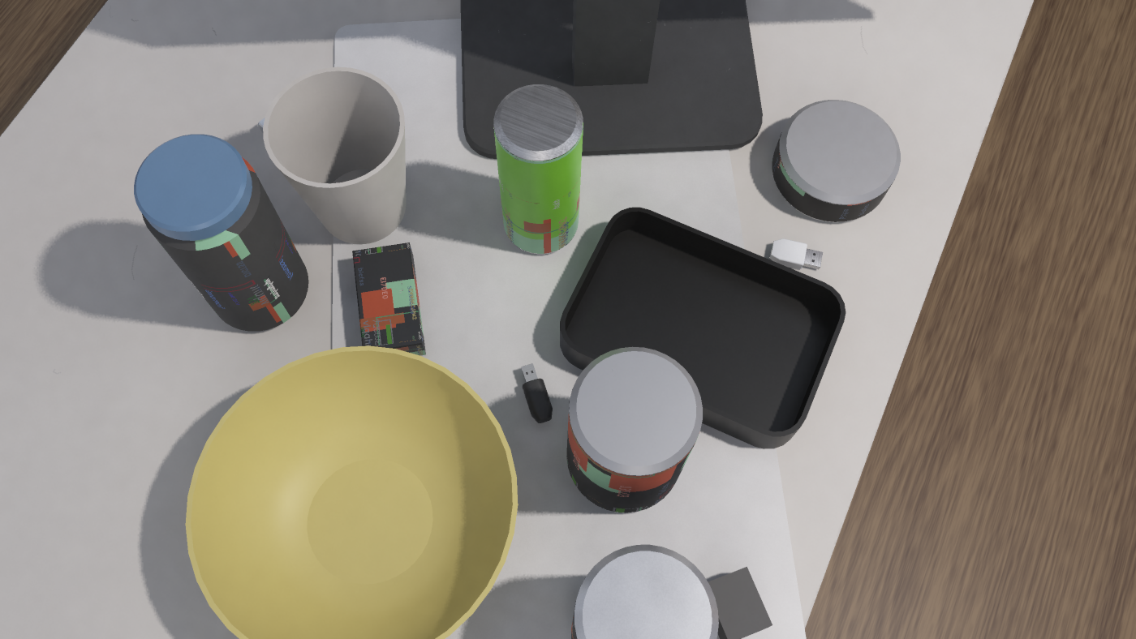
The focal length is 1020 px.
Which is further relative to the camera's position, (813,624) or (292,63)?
(813,624)

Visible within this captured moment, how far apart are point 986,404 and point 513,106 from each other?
1.00 m

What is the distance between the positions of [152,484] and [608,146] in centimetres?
38.3

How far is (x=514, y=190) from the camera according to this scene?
25.11 inches

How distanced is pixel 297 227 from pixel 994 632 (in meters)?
1.01

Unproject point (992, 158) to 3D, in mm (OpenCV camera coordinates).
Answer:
(632, -240, 1521)

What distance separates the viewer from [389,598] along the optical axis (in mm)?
621

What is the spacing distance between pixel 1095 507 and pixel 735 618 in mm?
934

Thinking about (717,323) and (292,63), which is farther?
(292,63)

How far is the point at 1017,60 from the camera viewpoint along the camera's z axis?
158.7 centimetres

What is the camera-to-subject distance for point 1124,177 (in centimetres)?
151.2

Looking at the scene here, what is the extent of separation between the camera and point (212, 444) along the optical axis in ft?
1.97

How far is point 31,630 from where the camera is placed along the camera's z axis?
0.62 m

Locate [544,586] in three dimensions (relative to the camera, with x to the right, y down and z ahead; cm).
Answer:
(-1.5, 16.5, 63.2)

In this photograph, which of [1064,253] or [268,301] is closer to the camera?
[268,301]

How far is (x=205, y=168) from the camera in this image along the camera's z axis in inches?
22.40

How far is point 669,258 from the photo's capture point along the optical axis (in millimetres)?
713
